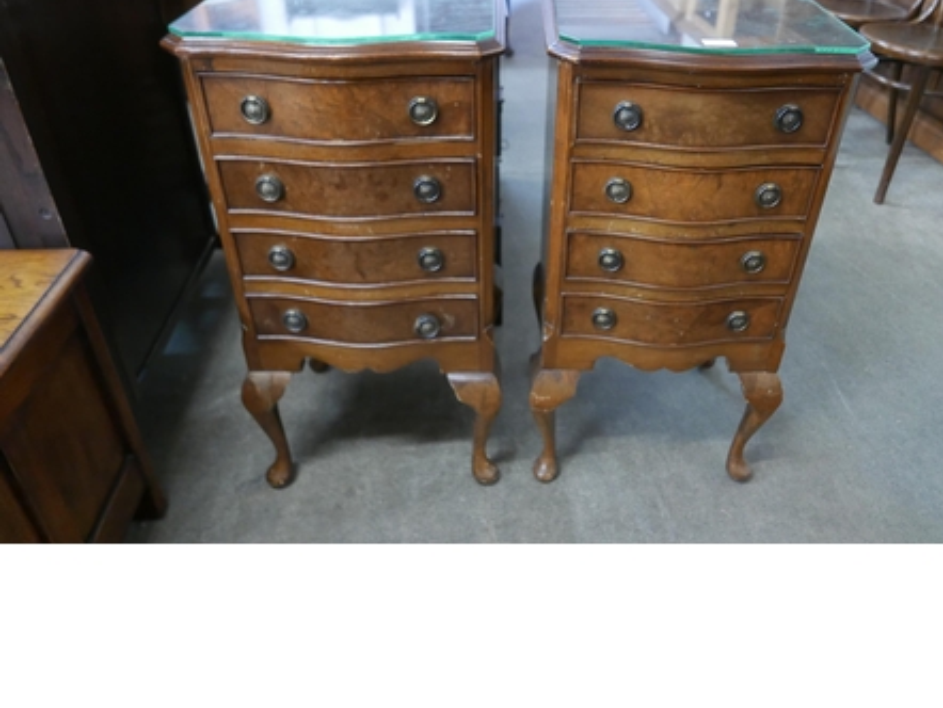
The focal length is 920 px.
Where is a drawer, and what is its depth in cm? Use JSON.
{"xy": [340, 107], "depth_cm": 117.4}
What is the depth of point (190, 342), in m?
1.910
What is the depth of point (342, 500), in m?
1.551
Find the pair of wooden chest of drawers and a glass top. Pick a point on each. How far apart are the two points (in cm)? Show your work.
Pair of wooden chest of drawers: at (353, 184), depth ≈ 123.1 cm
Glass top: at (346, 9), depth ≈ 124.6 cm
Difference in the image plane ≈ 23.8 cm
Depth difference = 124.6 - 123.1 = 1.5 cm
Total distance = sqrt(difference in the image plane^2 + depth difference^2) = sqrt(23.8^2 + 1.5^2) = 23.8 cm
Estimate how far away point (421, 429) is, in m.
1.703
